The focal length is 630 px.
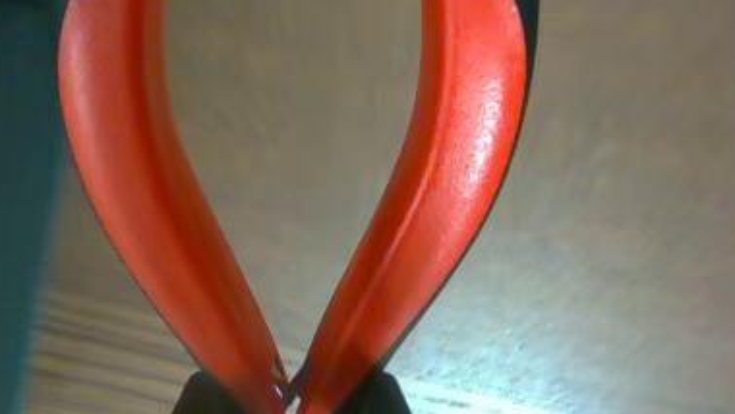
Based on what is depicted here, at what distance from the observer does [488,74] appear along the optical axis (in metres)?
0.07

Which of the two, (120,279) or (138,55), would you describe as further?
(120,279)

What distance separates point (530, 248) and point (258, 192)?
108 millimetres

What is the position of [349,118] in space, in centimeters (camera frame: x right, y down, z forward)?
(-0.7, -3.3, 23.2)

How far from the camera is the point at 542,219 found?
252 millimetres

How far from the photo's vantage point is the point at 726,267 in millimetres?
268

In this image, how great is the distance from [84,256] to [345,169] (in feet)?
0.34

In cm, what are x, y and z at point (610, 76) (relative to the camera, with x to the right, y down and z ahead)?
(8.9, -4.9, 24.2)

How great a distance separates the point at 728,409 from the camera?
0.930ft

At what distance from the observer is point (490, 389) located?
0.27 meters

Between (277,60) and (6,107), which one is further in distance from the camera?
(277,60)

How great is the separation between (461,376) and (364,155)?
0.325ft

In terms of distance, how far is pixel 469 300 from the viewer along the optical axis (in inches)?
10.07

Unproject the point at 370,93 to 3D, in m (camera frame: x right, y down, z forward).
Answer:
(0.000, -0.042, 0.231)

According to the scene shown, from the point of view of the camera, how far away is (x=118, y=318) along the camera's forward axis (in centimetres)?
23.8

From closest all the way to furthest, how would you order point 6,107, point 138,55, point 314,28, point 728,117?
point 138,55 → point 6,107 → point 314,28 → point 728,117

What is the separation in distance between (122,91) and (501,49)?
0.04 m

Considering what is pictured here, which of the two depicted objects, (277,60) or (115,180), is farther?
(277,60)

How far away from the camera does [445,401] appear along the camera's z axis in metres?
0.27

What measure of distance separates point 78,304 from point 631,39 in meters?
0.23

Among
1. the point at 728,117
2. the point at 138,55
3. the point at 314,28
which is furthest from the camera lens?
the point at 728,117

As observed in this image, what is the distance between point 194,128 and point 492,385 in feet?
0.52

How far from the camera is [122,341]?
240 millimetres
